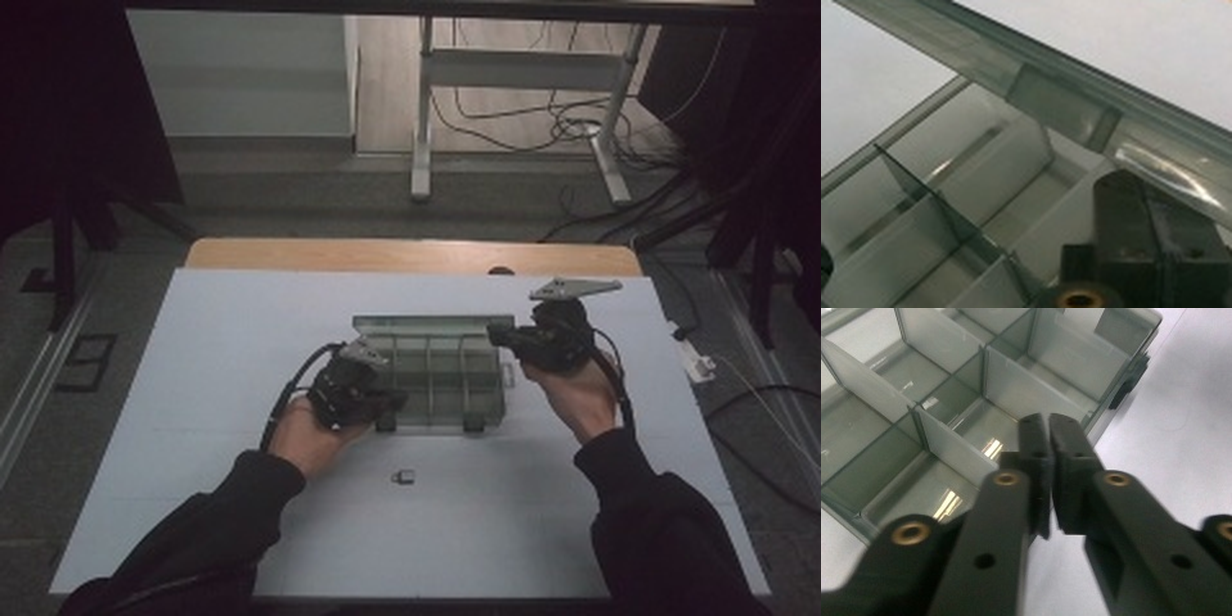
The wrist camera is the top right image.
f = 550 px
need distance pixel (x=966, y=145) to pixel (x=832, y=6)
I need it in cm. 20.8 cm.
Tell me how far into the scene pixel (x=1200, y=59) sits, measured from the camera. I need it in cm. 31.7 cm.
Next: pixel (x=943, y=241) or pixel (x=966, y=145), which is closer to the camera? Pixel (x=943, y=241).
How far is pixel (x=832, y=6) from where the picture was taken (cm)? 43.9 cm.
